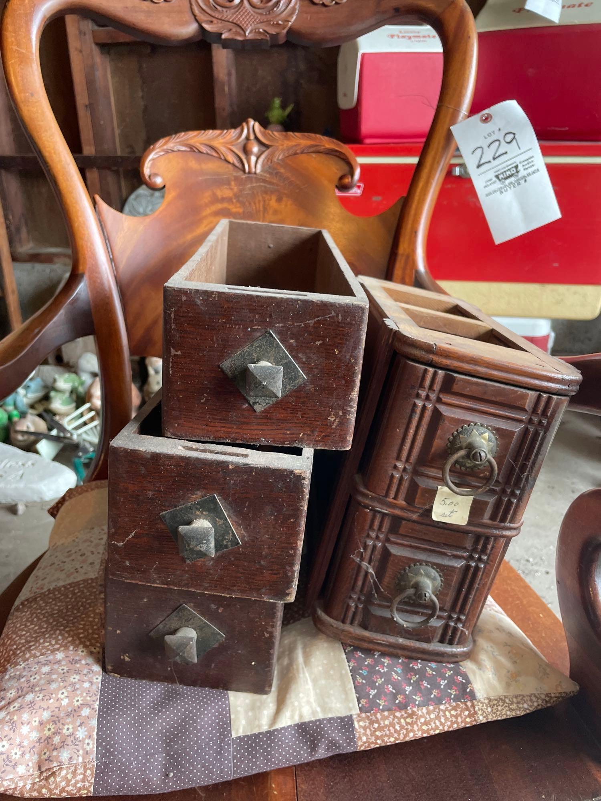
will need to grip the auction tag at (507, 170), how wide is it around 6.6 centimetres
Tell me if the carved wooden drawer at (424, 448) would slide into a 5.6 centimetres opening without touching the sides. no
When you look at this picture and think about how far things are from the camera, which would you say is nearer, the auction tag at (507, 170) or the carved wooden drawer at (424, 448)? the carved wooden drawer
